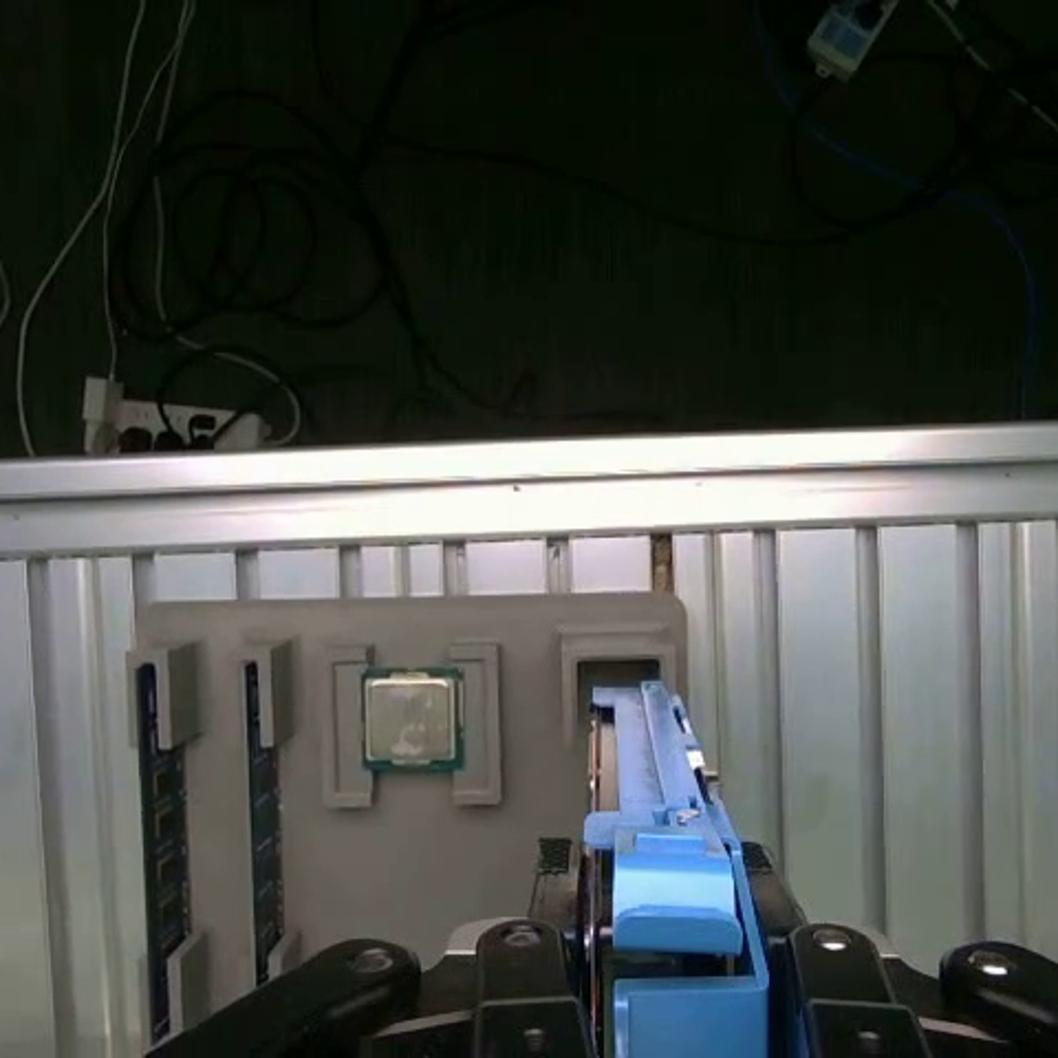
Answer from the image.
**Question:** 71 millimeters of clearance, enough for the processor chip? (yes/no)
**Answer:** Yes

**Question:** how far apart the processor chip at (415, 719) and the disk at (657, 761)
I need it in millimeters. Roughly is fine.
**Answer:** 158 millimeters

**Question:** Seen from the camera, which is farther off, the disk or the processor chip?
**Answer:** The processor chip

